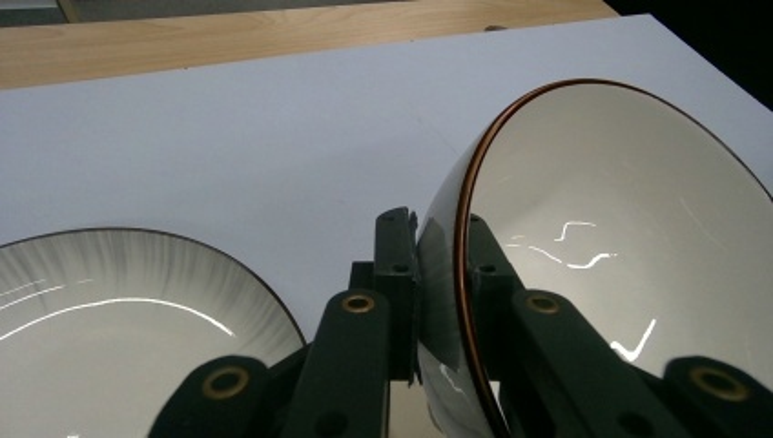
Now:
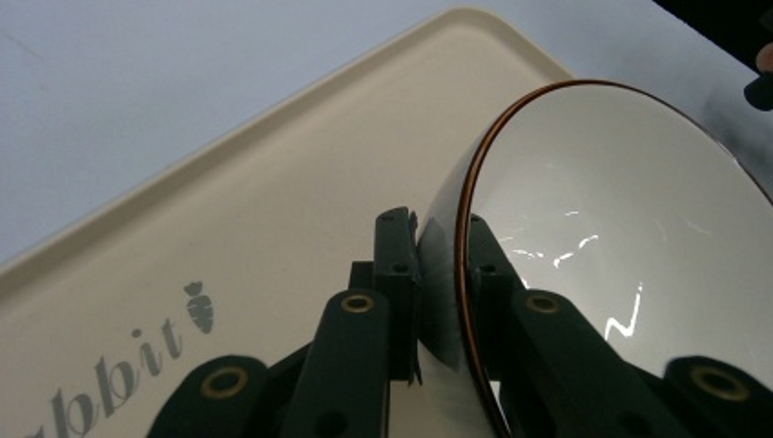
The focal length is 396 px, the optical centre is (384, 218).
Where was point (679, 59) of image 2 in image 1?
out of view
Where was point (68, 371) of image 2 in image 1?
hidden
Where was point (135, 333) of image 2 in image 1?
hidden
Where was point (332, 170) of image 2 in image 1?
hidden
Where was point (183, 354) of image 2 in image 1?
hidden
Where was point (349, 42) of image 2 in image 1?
hidden
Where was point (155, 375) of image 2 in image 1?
hidden
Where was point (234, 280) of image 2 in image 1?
hidden
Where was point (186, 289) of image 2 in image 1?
hidden
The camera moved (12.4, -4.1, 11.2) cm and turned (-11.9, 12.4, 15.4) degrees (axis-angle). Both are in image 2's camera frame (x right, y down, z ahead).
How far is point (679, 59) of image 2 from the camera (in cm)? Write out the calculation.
Match in image 1: out of view, so can't triangulate
Depth by eye ~ 33.4 cm
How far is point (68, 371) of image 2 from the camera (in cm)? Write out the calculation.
Match in image 1: hidden, so can't triangulate
Depth by eye ~ 12.6 cm
